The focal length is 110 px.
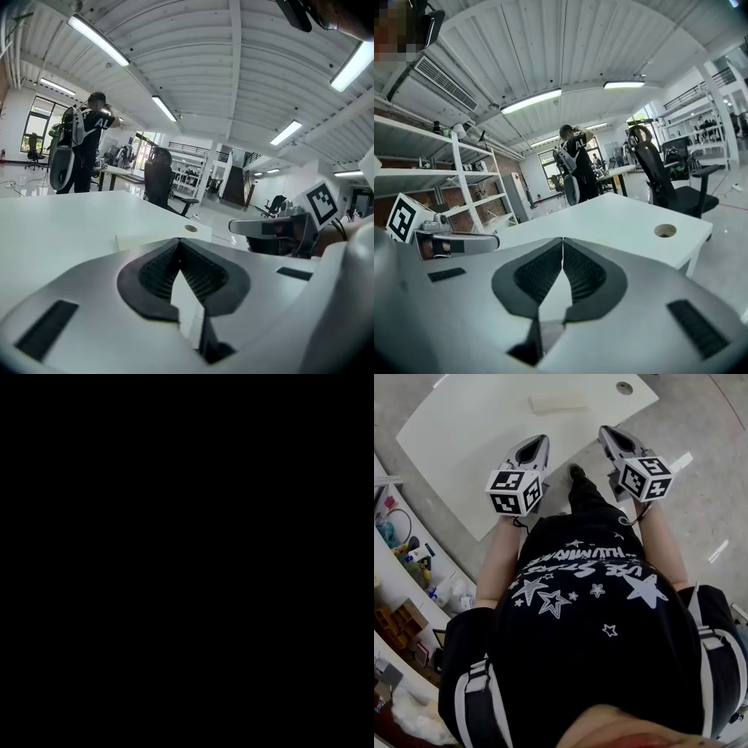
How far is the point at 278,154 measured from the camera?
3285mm

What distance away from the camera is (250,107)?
193.1cm

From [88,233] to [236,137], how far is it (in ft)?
14.34

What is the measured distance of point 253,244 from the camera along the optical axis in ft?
0.57

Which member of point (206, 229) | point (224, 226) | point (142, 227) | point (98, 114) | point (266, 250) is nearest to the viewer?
point (266, 250)

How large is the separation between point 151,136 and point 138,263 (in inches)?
209.73

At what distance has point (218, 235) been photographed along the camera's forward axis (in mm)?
2244

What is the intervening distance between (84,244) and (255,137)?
13.853 ft

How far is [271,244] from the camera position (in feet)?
0.50

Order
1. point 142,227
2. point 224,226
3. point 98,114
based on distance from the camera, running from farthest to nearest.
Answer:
1. point 224,226
2. point 98,114
3. point 142,227

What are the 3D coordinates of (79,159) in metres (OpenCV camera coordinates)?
(-1.093, -0.284, 0.819)

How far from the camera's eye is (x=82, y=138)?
2.580 ft

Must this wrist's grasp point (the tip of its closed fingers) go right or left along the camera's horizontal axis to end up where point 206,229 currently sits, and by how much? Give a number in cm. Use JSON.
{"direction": "right", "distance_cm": 9.1}

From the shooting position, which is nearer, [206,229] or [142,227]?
[142,227]

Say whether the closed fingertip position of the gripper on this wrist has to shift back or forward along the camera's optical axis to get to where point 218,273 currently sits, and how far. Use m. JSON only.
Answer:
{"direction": "back", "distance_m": 0.046}

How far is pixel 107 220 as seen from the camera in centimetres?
30.7

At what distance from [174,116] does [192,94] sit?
833 millimetres

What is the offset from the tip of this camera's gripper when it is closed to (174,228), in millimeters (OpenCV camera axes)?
(-47, 111, 304)

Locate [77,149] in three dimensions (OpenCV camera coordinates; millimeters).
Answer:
(-1083, -380, 768)

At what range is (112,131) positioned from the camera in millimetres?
3953

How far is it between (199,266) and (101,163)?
5.467 feet

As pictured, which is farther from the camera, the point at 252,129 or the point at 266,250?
the point at 252,129

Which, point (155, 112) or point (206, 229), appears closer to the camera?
point (206, 229)

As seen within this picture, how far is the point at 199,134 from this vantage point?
155.84 inches

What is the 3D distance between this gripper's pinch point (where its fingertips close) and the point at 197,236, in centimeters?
32.9

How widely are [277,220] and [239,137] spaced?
4177 mm

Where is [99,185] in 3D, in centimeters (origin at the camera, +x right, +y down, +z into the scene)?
(-160.8, -3.1, 168.4)
